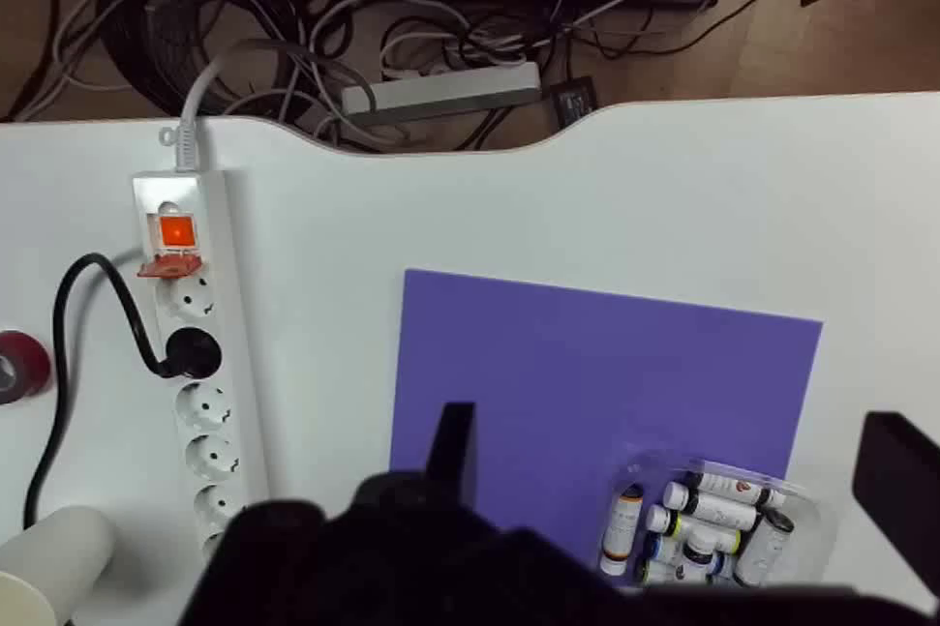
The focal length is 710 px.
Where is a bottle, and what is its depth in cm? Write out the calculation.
Pixel: (712, 509)
Opposite edges: (664, 493), (755, 522)
Apparent size = √((755 - 664)² + (522 - 493)²) = 96 px
Actual size ≈ 7.7 cm
Distance from the camera = focal length · actual size / apparent size = 710 · 7.7 / 96 = 56.9 cm
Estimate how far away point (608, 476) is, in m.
0.600
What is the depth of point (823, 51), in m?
1.309
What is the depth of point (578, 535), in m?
0.618
